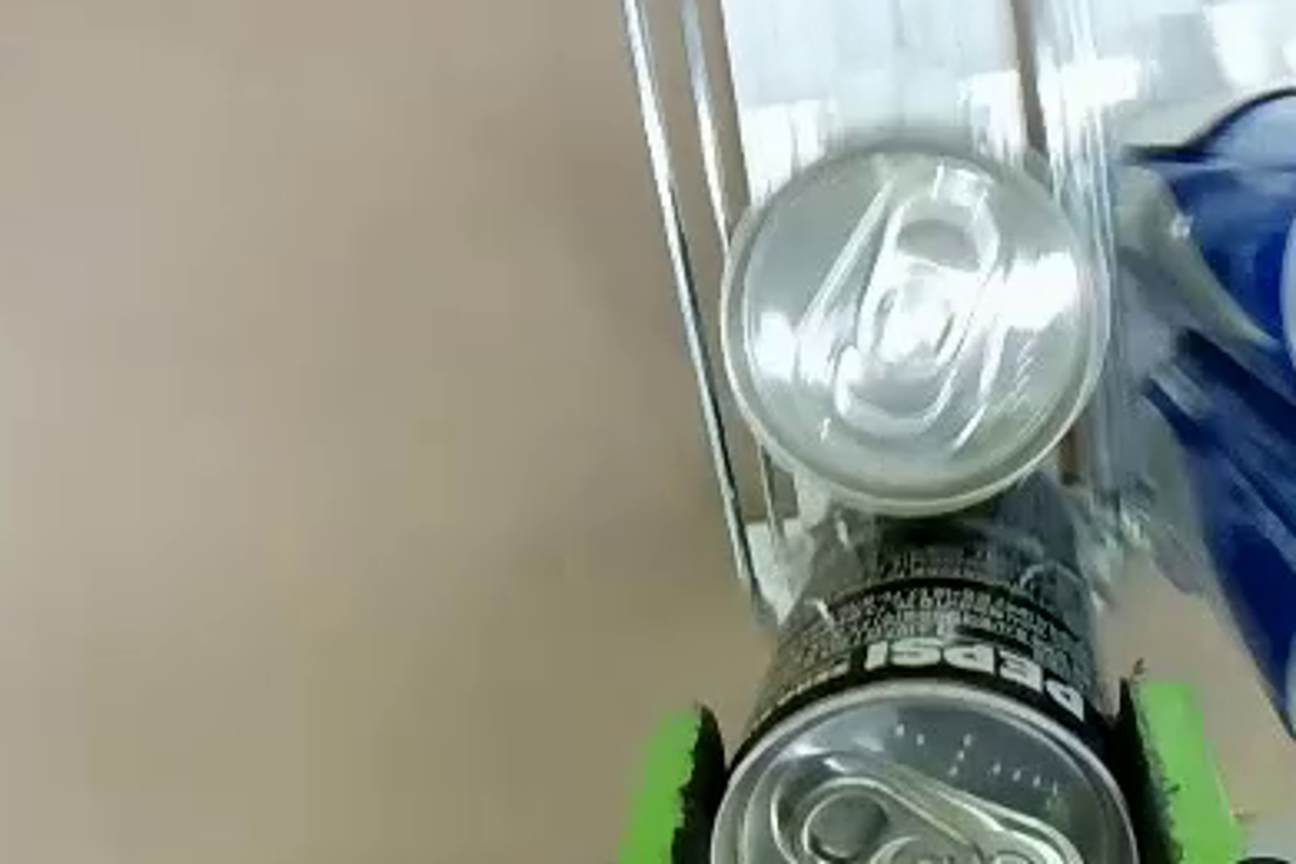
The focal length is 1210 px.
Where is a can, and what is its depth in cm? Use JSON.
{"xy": [922, 832], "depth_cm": 13.3}
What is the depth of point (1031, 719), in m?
0.130
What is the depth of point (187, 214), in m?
0.289
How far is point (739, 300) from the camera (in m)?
0.163
